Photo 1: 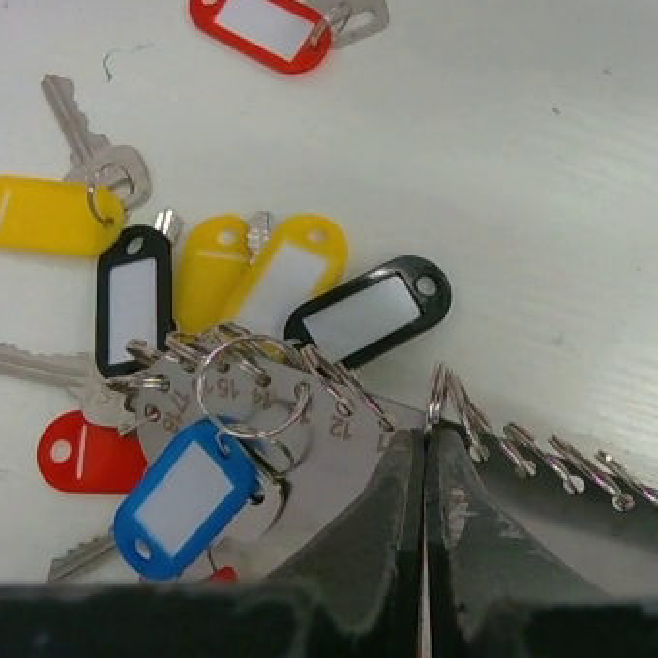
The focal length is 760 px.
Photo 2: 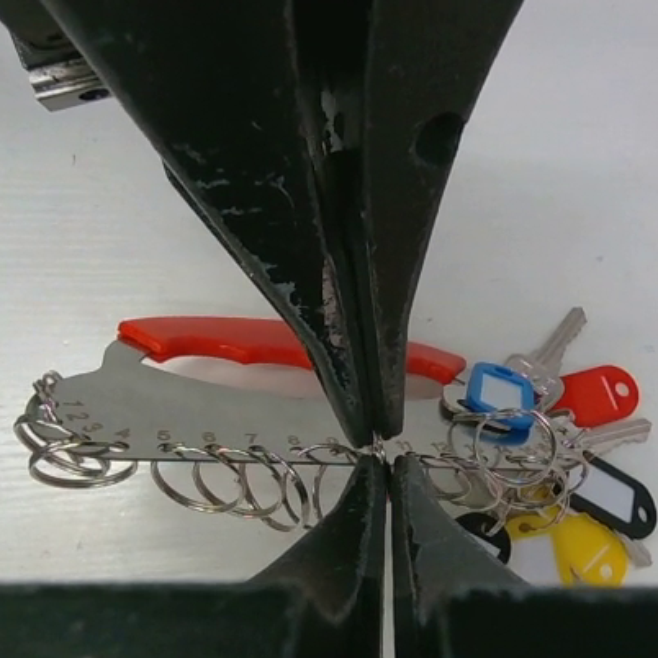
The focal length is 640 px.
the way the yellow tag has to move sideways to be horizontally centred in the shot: left.
